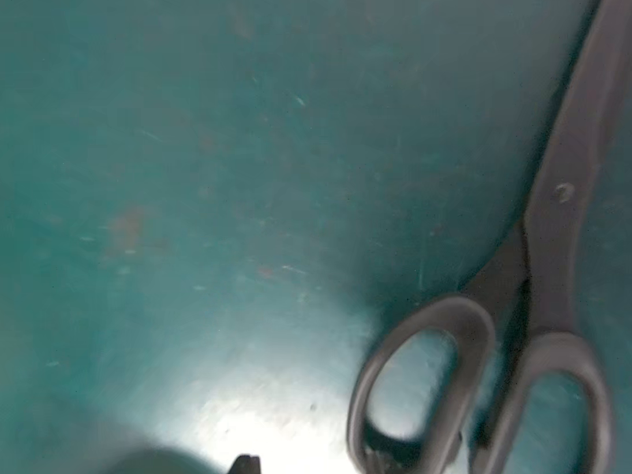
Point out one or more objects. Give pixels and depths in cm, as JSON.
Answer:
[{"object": "black scissors", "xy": [561, 205], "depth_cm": 11.9}]

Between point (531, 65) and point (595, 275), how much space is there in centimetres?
6.2

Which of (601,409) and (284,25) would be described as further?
(284,25)

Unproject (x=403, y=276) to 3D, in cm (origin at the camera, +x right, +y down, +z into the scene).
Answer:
(2.9, 1.3, 13.4)

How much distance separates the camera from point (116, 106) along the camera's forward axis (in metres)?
0.153

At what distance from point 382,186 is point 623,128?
6.9 centimetres

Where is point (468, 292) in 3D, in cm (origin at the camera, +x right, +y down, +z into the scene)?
(4.7, 1.6, 12.3)

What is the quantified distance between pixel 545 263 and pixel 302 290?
76mm

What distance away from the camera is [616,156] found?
0.120 m

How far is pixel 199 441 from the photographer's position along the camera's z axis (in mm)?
151

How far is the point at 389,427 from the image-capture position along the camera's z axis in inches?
5.33

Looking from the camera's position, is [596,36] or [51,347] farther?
[51,347]

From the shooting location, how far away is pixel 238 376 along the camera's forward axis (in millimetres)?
147

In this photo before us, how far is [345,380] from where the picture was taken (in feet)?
0.455

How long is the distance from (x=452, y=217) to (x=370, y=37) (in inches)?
2.42

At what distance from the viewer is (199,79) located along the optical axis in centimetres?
14.6

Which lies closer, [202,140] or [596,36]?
[596,36]

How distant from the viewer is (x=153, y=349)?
0.153 m
